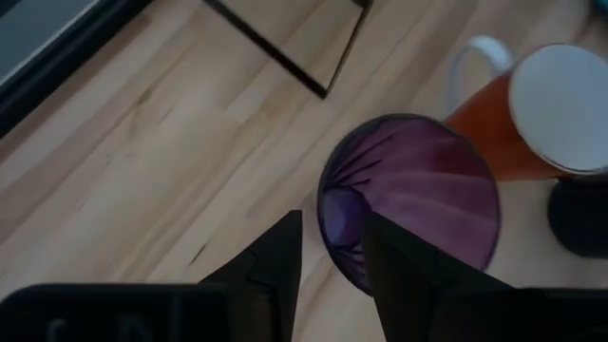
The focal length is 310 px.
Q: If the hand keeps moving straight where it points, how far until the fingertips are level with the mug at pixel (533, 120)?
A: Close to 110 millimetres.
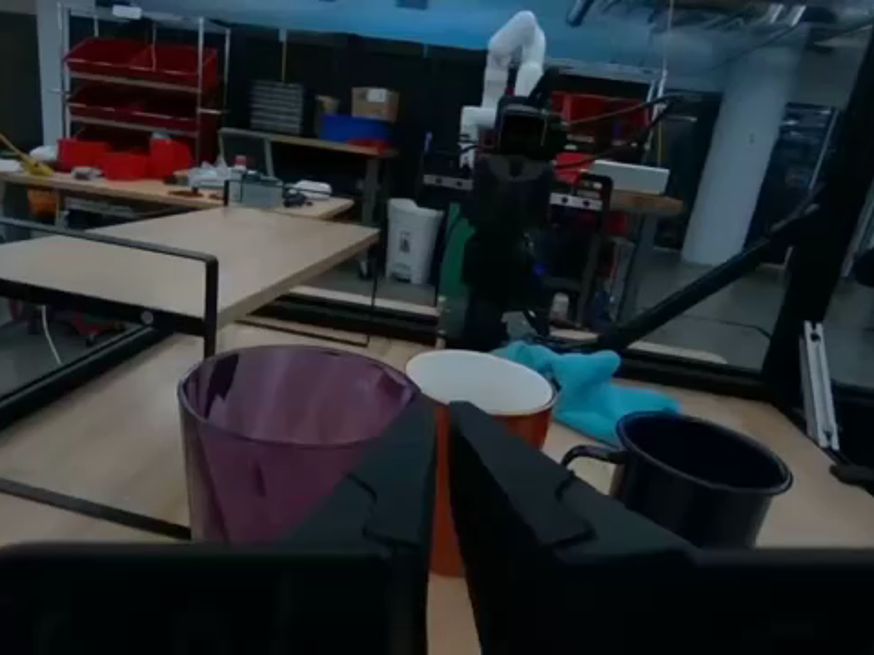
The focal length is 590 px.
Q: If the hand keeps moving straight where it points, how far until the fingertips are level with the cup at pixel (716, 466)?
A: Close to 248 millimetres.
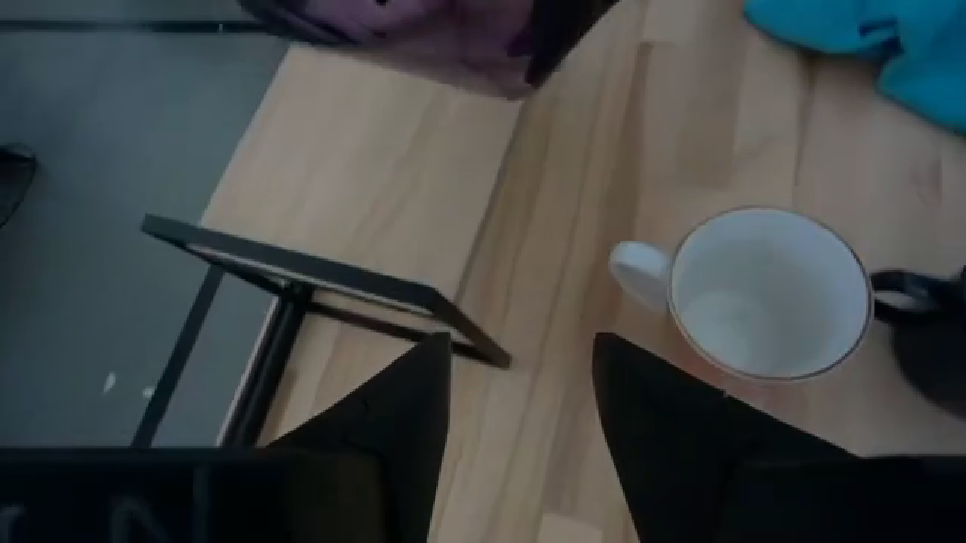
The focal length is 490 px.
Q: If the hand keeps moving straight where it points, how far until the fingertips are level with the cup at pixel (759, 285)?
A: Close to 134 millimetres.
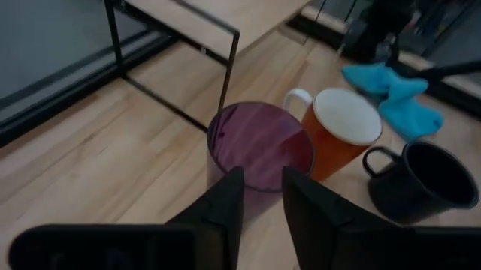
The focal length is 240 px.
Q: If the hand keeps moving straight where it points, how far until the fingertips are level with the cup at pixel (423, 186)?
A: Close to 164 millimetres.
